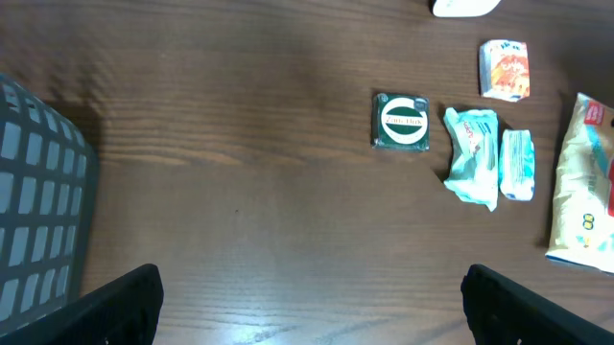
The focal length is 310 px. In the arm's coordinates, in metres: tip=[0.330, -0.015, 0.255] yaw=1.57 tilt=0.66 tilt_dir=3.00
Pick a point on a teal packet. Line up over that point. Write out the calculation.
Teal packet: at (472, 126)
Spot straight below the gripper: (281, 247)
Error right in the picture ~ 0.221 m
Error up in the picture ~ 0.143 m
Picture right, in the arm's axes = (cos(yaw), sin(yaw)) = (cos(1.57), sin(1.57)) = (0.001, 1.000)
Picture up, in the arm's axes = (-sin(yaw), cos(yaw)) = (-1.000, 0.001)
Move = error right * picture right + error up * picture up = 0.221 * (0.001, 1.000) + 0.143 * (-1.000, 0.001) = (-0.143, 0.221) m
Goal = tip + move = (0.330, -0.015) + (-0.143, 0.221) = (0.187, 0.206) m
Length of the move = sqrt((-0.143)**2 + 0.221**2) = 0.263 m
Lined up to begin with (within 0.02 m)? 0.263 >= 0.02, so no
